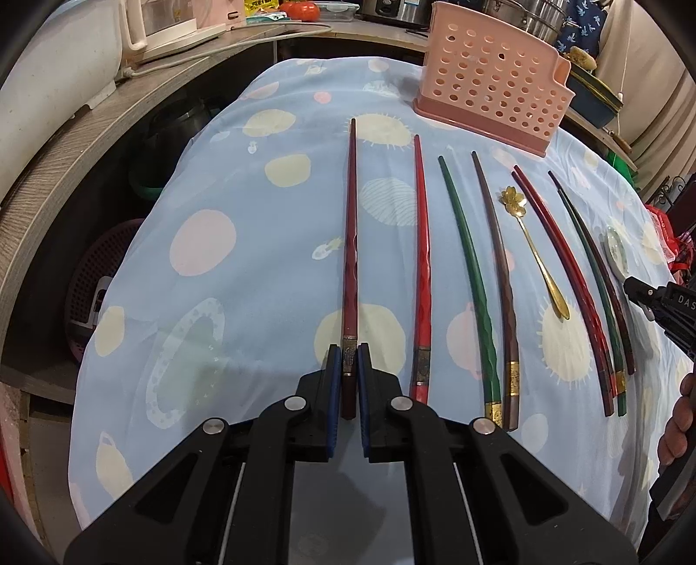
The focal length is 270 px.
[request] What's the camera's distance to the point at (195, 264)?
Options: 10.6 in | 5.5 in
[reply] 5.5 in
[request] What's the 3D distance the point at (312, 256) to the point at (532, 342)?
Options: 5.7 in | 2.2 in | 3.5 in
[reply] 5.7 in
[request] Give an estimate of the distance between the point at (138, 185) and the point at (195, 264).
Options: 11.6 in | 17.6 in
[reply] 17.6 in
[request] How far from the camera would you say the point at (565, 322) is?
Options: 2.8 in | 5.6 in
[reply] 5.6 in
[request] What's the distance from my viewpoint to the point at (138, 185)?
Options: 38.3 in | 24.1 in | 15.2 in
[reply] 15.2 in
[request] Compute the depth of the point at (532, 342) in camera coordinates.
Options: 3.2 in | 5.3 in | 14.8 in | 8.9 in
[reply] 5.3 in
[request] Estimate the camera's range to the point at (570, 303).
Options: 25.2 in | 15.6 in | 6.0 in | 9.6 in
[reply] 6.0 in
